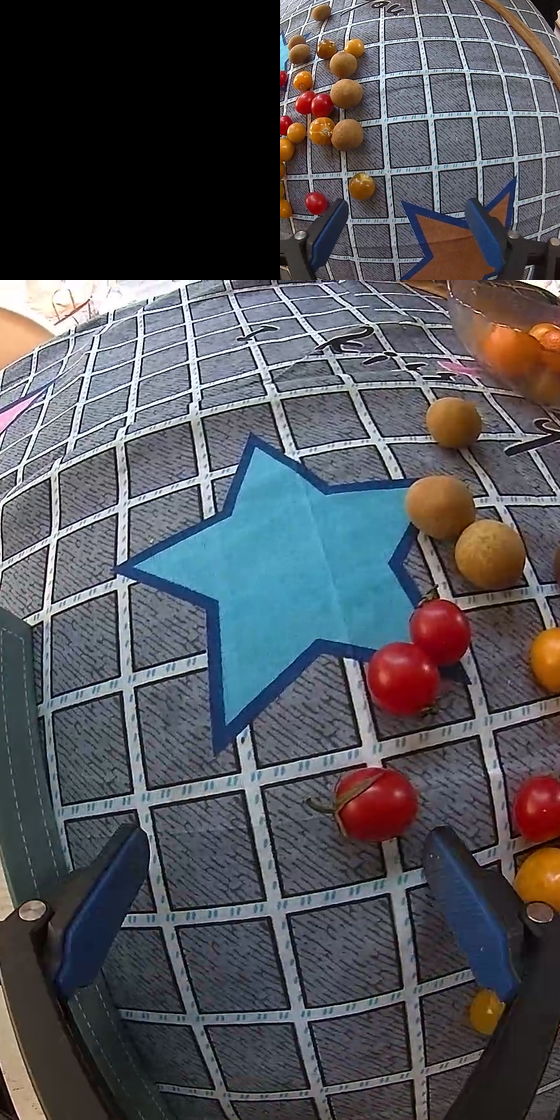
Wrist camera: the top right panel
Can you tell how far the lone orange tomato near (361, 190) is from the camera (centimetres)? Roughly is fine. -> 12 centimetres or so.
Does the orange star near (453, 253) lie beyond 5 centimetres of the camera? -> Yes
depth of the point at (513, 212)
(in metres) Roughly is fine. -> Looks like 0.13 metres.
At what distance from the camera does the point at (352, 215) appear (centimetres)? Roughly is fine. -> I'd say 13 centimetres.
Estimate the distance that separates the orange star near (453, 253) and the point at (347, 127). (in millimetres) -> Roughly 144 millimetres.
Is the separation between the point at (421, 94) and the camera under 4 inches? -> No
